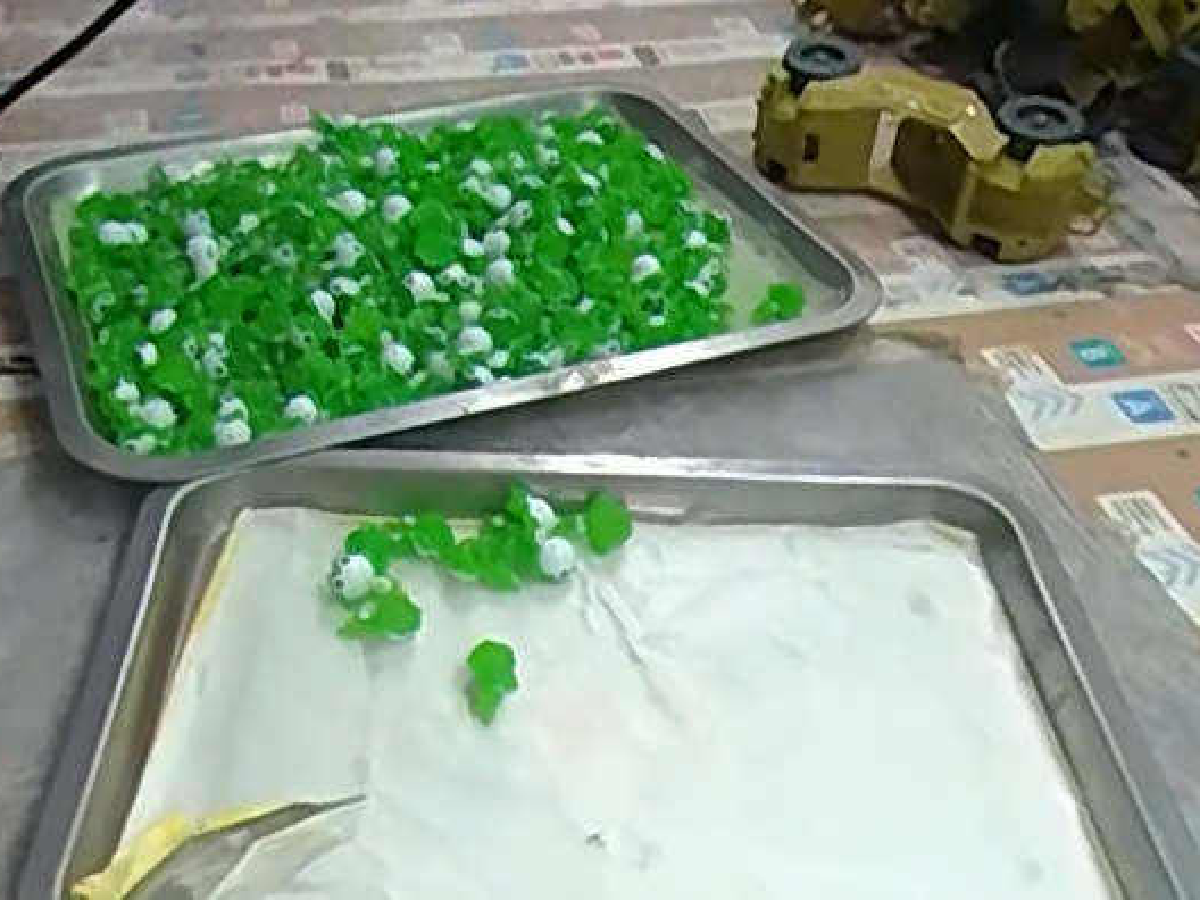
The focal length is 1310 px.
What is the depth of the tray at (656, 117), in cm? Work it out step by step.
Opposite edges: (50, 427), (855, 252)
Real span ≈ 38.3 cm
Apparent span = √((855 - 50)² + (427 - 252)²) = 824 px
Distance from the camera = focal length · real span / apparent span = 1310 · 38.3 / 824 = 60.9 cm
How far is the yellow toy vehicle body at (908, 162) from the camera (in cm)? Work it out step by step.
Opposite edges: (759, 94), (1103, 213)
Real span ≈ 18.1 cm
Apparent span = √((1103 - 759)² + (213 - 94)²) = 364 px
Distance from the camera = focal length · real span / apparent span = 1310 · 18.1 / 364 = 65.1 cm
